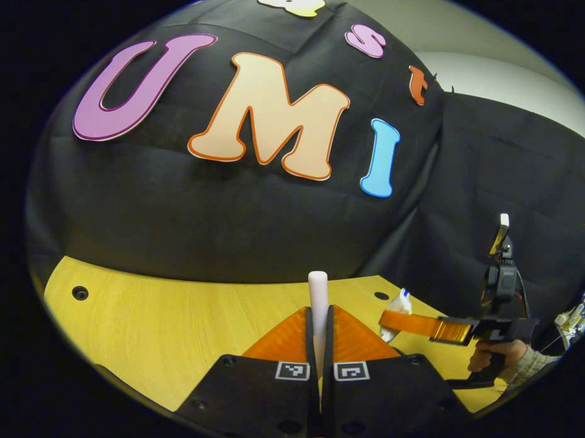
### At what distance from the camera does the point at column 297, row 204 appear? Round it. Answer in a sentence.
The estimated depth of the point at column 297, row 204 from the camera is 0.49 meters.

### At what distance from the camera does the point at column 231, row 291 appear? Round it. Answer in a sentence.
The estimated depth of the point at column 231, row 291 from the camera is 0.45 meters.

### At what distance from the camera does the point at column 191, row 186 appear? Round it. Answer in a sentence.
The estimated depth of the point at column 191, row 186 from the camera is 0.37 meters.

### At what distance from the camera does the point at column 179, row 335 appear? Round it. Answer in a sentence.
The estimated depth of the point at column 179, row 335 from the camera is 0.26 meters.

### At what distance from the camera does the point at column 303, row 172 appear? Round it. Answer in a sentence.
The estimated depth of the point at column 303, row 172 from the camera is 0.47 meters.

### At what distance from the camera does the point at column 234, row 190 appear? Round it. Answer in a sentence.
The estimated depth of the point at column 234, row 190 from the camera is 0.41 meters.

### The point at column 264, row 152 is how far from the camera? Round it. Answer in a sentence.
The estimated depth of the point at column 264, row 152 from the camera is 0.41 meters.

